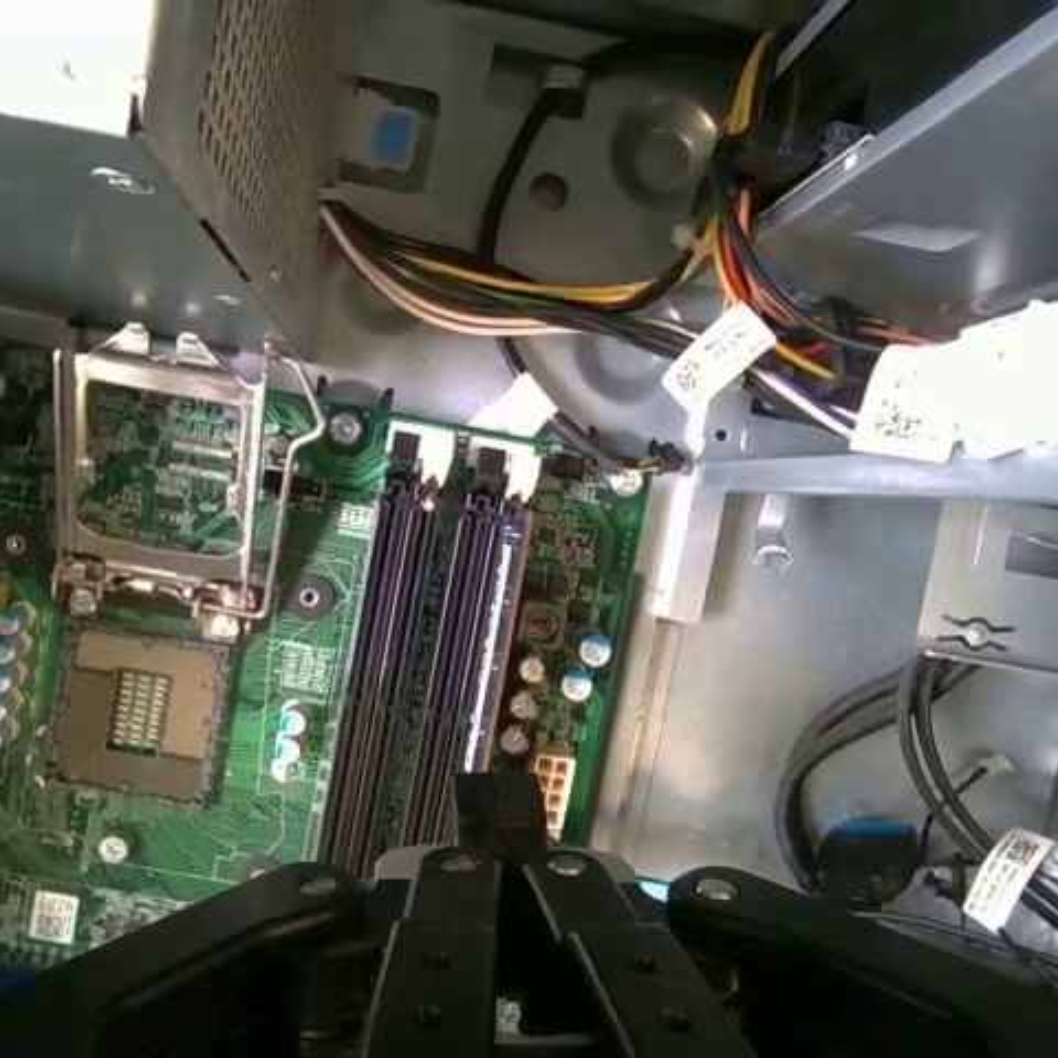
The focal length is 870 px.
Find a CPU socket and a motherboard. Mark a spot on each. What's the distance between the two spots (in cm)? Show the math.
CPU socket: at (142, 704), depth: about 22.2 cm
Motherboard: at (5, 748), depth: about 22.2 cm
Gap in the image plane: about 3.7 cm
Depth gap = 22.2 - 22.2 = 0.0 cm
Total distance = sqrt(gap in the image plane^2 + depth gap^2) = sqrt(3.7^2 + 0.0^2) = 3.7 cm
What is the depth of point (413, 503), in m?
0.21
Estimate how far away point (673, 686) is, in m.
0.24
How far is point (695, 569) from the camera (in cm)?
23.0
